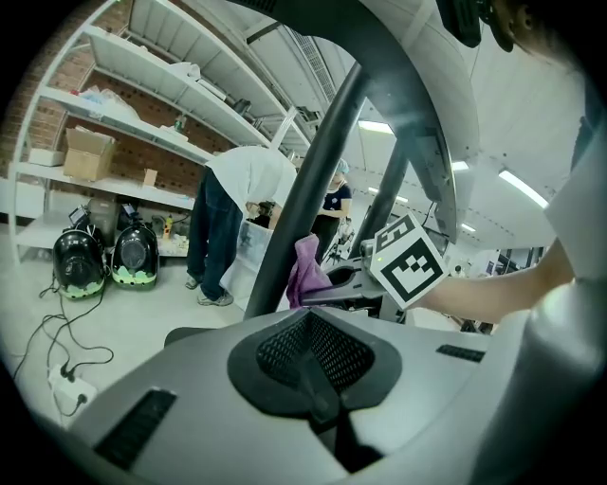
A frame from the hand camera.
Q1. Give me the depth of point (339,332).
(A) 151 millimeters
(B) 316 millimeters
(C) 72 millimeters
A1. C

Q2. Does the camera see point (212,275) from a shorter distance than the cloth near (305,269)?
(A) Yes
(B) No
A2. B

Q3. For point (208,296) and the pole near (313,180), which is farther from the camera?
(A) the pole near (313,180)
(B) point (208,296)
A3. B

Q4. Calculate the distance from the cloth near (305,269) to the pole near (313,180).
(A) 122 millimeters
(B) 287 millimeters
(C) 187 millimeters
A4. A

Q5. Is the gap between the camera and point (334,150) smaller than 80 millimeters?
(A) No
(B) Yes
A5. A

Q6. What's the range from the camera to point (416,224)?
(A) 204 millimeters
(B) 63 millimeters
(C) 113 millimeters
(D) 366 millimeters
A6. C

